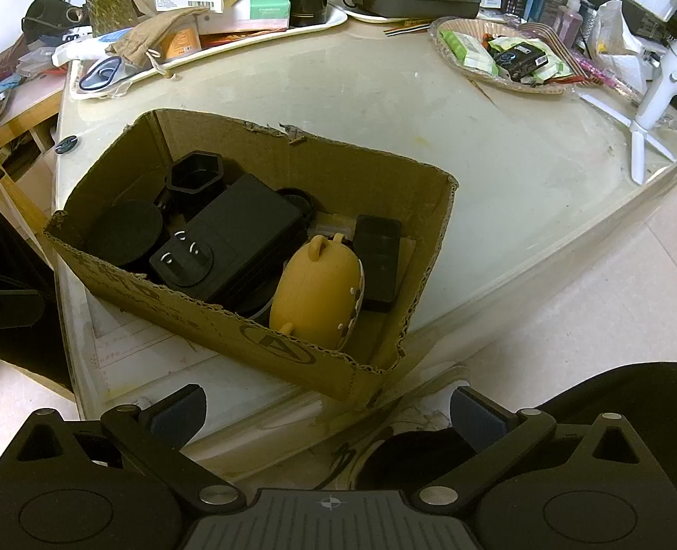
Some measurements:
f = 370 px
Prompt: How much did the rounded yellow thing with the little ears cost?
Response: Can't tell from the photo

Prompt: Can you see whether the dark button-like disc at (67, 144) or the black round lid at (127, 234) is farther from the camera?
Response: the dark button-like disc

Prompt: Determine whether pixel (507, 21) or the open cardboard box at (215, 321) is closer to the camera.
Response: the open cardboard box at (215, 321)

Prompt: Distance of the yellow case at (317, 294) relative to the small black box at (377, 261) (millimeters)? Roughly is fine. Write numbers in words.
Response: seventy-eight millimetres

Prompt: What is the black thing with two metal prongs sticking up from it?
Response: A power adapter

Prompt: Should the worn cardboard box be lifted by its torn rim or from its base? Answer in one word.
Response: Base

